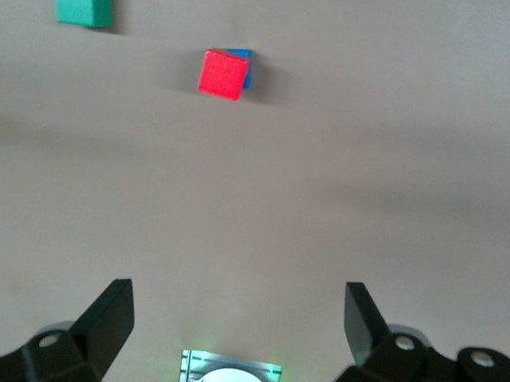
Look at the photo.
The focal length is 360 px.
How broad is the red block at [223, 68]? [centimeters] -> 5.1
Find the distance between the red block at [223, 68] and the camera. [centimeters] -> 42.2
